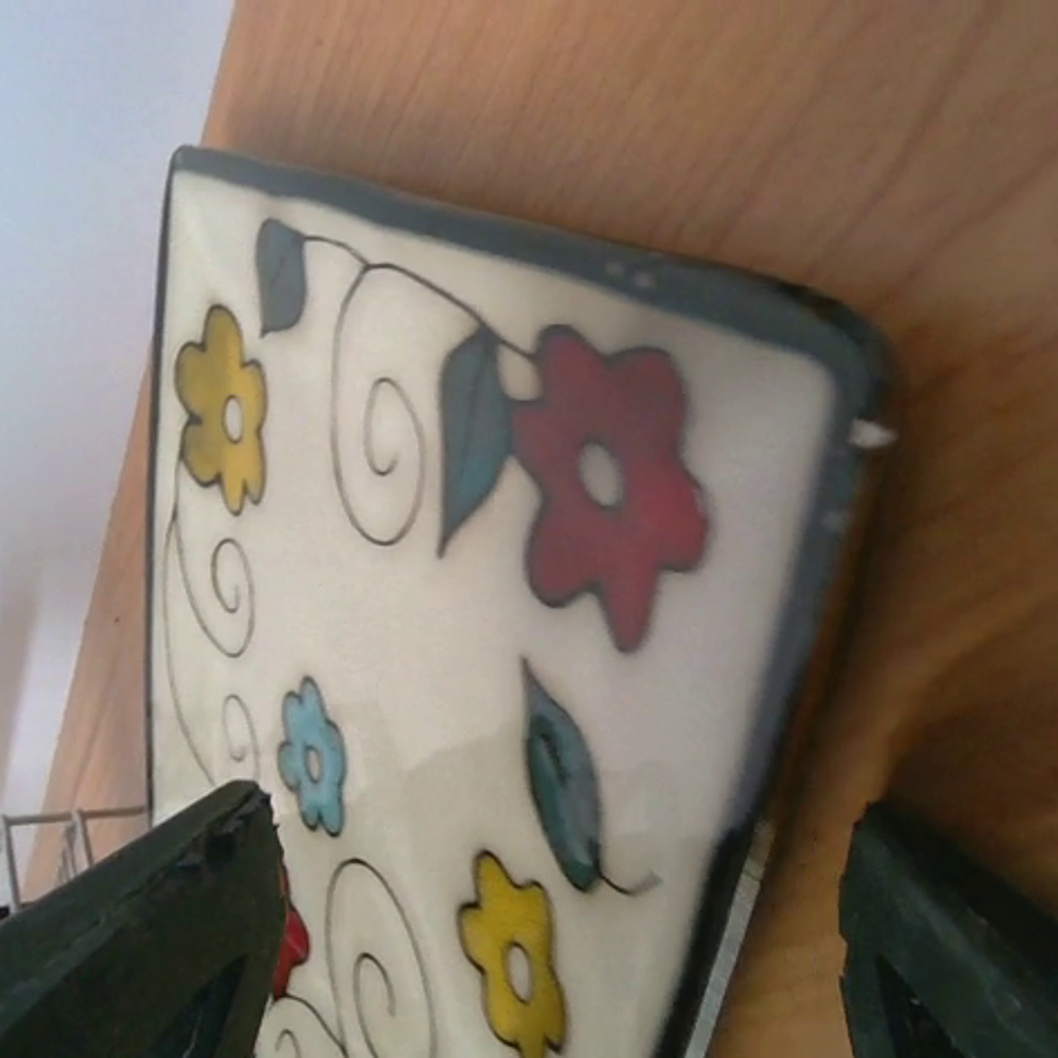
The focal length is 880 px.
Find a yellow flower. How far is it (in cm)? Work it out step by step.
Pixel: (220, 385)
Opposite edges: (220, 307), (220, 486)
Size in the image = 486 - 307 = 179 px
Real size ~ 4.3 cm
Depth = focal length * real size / size in the image = 880 * 4.3 / 179 = 21.1 cm
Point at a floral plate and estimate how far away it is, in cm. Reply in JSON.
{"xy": [508, 493], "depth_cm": 12.2}
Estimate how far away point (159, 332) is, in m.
0.22
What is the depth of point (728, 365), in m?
0.09
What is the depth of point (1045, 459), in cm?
7.8
